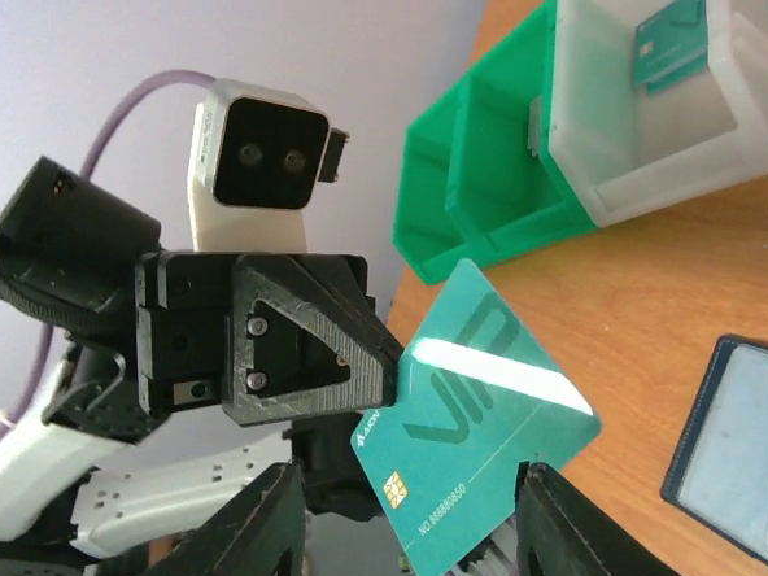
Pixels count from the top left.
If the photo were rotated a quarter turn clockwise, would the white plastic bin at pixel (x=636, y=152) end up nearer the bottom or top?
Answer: bottom
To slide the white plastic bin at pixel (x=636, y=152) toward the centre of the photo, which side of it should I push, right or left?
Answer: right
